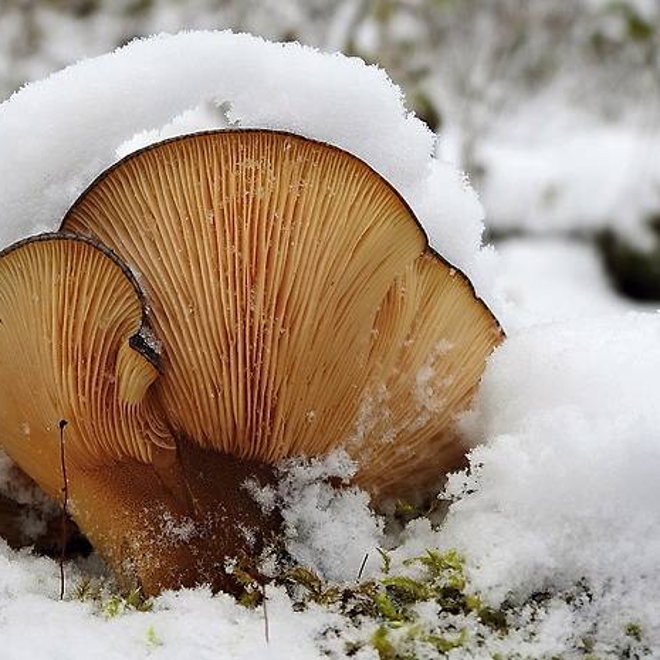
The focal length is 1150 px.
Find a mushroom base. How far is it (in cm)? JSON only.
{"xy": [172, 517], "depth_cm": 16.9}
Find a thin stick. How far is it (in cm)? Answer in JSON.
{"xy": [63, 510], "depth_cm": 17.1}
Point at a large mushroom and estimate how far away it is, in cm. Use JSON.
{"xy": [233, 356], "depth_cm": 16.5}
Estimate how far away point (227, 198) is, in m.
0.16
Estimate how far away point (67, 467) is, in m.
0.17
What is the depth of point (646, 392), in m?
0.16
